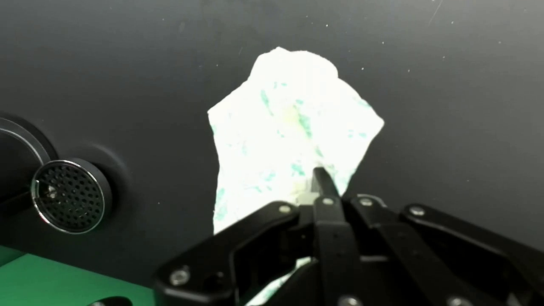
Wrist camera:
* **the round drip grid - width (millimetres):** 88
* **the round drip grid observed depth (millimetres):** 360
